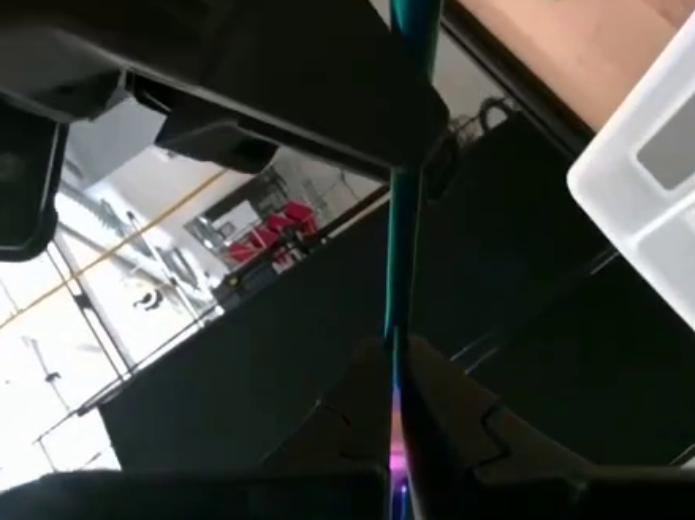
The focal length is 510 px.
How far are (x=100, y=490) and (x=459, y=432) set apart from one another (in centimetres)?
4.5

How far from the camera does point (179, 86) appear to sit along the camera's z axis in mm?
77

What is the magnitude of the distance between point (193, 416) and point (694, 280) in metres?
1.47

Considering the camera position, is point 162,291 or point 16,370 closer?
point 16,370

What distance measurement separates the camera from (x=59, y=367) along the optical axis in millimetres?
3746

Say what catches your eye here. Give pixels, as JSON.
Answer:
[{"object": "slim iridescent rainbow-metal utensil", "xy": [398, 269]}]

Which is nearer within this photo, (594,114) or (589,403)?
(594,114)

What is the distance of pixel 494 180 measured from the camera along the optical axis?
1.64 metres

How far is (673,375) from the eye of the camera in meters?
1.32

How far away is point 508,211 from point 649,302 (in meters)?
0.47

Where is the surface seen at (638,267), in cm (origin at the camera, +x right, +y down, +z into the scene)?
(19.8, 0.6, 34.3)

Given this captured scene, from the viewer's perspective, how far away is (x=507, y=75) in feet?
1.37

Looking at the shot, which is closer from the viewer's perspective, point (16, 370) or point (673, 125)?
point (673, 125)

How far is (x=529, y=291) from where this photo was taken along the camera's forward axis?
1474 millimetres

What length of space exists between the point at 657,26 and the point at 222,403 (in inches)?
58.61

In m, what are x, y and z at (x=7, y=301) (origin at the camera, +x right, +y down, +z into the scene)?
(-2.488, 0.303, 3.751)

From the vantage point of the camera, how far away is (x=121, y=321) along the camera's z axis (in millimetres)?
4086

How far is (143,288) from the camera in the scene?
4.21 m
